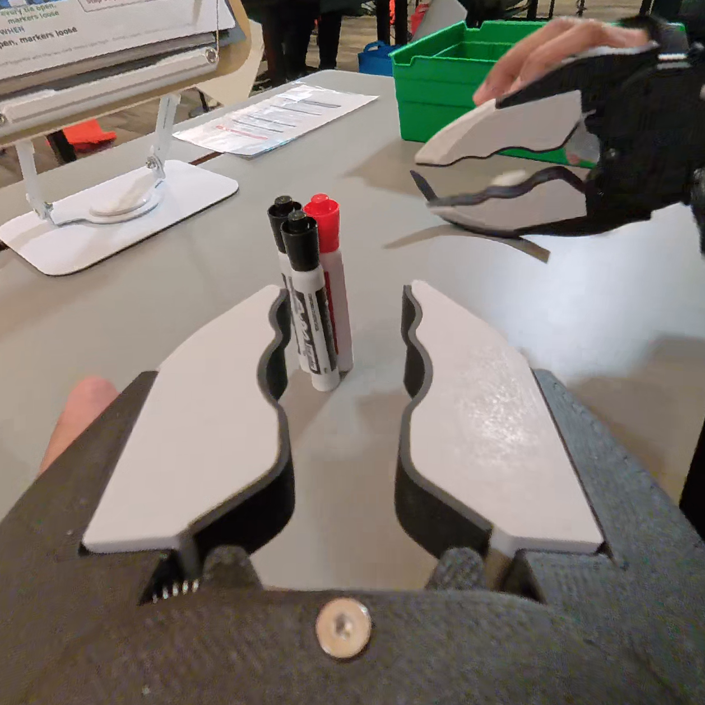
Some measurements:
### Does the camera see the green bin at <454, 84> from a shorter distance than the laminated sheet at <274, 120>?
Yes.

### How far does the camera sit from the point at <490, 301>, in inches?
The point at <490, 301> sits about 13.4 in away.

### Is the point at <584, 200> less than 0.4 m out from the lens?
Yes.

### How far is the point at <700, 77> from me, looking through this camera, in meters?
Approximately 0.196 m.

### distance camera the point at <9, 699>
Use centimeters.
5.1 cm or so.

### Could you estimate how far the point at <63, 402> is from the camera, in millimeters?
301 mm or so.

